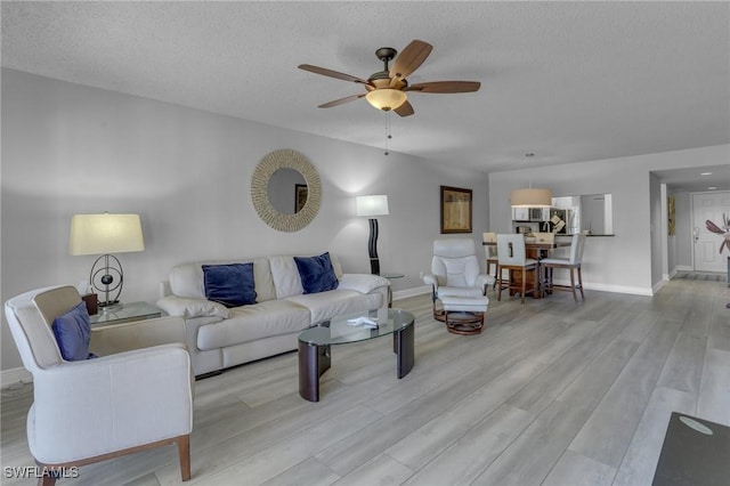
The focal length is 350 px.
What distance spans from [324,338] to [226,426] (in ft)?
2.59

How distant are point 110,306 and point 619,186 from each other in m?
7.56

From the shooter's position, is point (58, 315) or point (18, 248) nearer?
point (58, 315)

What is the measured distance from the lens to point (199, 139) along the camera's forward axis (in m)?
3.64

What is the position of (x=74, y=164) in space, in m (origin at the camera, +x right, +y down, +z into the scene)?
(-2.46, -0.66, 2.95)

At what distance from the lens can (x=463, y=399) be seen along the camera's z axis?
2.38 m

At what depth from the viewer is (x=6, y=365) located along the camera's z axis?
2.70m

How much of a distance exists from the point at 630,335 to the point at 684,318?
4.25 feet

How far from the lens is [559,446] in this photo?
6.13 feet

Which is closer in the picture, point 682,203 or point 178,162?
point 178,162

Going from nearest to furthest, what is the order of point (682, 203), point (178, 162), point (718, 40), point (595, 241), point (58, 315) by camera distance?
point (58, 315)
point (718, 40)
point (178, 162)
point (595, 241)
point (682, 203)

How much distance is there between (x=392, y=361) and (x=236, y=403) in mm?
1328

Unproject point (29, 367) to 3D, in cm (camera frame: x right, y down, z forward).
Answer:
(-141, 53, 147)

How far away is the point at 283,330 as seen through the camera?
10.3ft

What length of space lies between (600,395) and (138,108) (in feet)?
14.7

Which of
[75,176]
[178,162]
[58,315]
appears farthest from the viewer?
[178,162]

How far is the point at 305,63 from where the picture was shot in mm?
2676

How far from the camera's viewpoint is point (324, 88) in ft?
10.2

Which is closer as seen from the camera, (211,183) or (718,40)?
(718,40)

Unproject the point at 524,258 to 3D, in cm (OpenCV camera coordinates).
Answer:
(245, 24, 536)

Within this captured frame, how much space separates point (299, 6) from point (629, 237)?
6633 mm

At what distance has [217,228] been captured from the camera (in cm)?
376

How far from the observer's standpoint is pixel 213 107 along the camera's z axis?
3.59 metres
